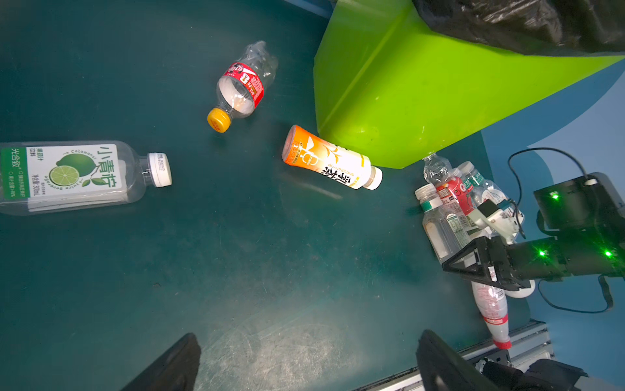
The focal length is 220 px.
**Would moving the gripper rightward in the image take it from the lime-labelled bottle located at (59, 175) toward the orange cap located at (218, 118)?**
yes

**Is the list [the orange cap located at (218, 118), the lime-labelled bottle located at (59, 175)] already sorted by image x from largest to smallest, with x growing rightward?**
yes

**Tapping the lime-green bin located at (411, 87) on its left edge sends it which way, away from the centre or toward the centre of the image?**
away from the centre

